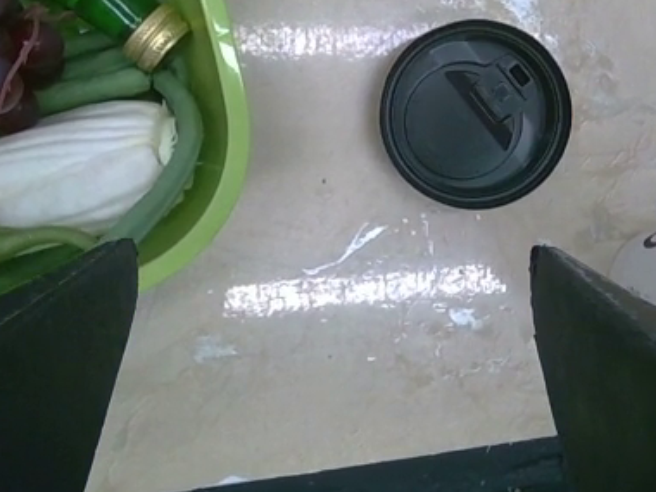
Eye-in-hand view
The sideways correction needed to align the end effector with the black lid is 6.2 cm to the right.
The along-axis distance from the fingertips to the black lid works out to 16.1 cm.
